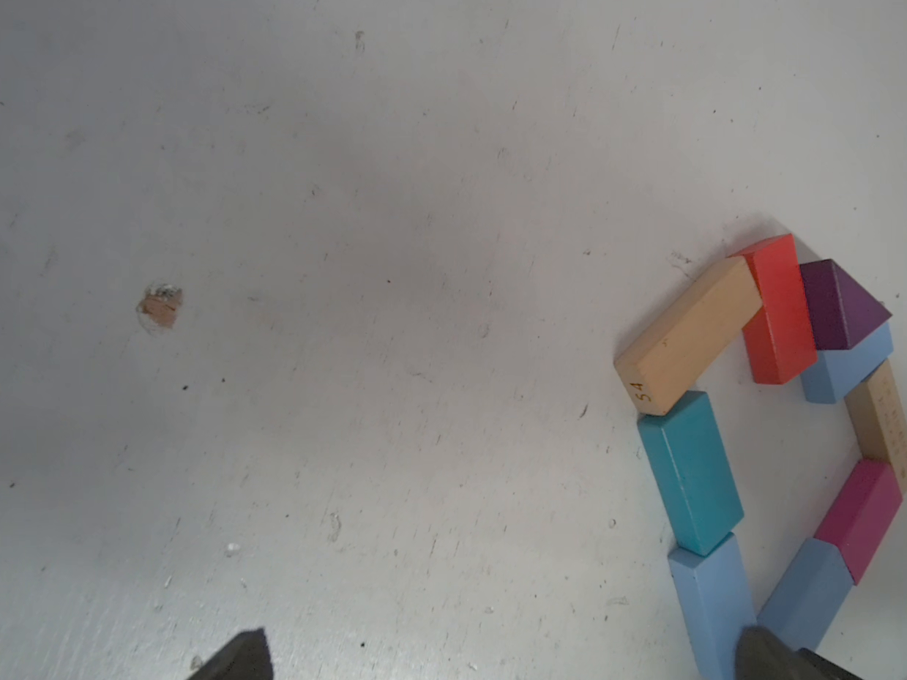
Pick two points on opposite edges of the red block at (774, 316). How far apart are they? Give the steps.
Physical size: about 6.4 cm
Endpoints: (759, 242), (788, 381)
Apparent size = sqrt((788 - 759)^2 + (381 - 242)^2) = 142 px
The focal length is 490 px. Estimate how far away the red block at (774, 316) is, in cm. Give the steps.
Depth = focal length * physical size / apparent size = 490 * 6.4 / 142 = 22.1 cm
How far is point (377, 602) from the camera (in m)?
0.163
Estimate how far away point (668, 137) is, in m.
0.223
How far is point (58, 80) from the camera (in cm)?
12.5
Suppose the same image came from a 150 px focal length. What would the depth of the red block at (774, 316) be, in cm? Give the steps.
Depth = focal length * physical size / apparent size = 150 * 6.4 / 142 = 6.8 cm
